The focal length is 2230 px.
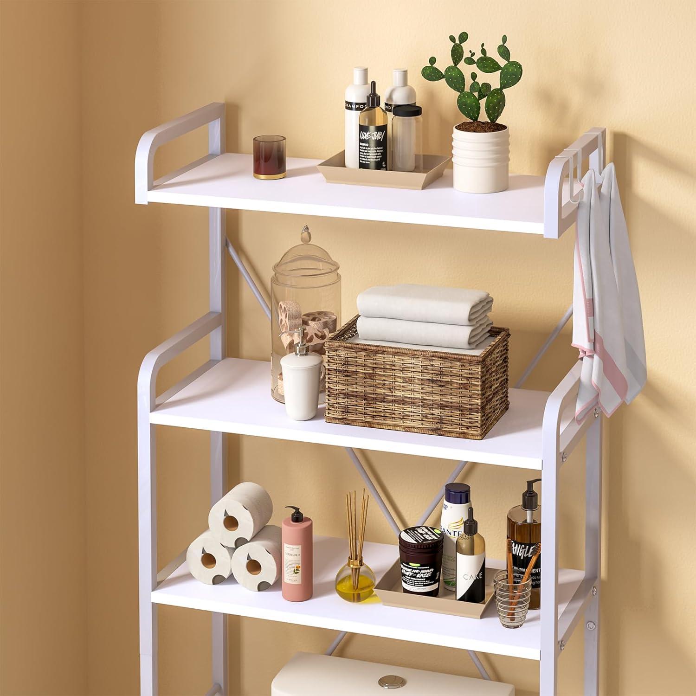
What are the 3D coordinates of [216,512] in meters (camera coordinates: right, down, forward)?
(-0.24, 0.30, 4.09)

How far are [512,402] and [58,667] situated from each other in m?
1.37

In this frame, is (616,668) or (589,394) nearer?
(589,394)

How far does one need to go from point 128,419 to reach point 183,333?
0.61 metres

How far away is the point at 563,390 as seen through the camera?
354 cm

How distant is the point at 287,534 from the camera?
155 inches

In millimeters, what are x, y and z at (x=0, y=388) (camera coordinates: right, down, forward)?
(-665, 78, 4268)

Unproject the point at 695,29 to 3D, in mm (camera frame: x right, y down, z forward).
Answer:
(590, -542, 3786)

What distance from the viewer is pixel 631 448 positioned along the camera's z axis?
164 inches

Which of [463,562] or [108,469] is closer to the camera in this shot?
[463,562]

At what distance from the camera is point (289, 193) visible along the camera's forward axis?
3748 millimetres

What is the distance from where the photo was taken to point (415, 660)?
4608 millimetres

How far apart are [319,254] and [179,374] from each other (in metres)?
0.59

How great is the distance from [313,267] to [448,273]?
0.85ft

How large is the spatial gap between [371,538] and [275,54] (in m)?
1.02

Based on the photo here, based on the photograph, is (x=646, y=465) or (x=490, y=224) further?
(x=646, y=465)

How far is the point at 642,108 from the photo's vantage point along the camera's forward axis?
3888 millimetres

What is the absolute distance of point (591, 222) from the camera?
351 cm

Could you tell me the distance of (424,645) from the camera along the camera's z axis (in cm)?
458

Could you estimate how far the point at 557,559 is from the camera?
360 cm

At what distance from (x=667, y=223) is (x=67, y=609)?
168 centimetres
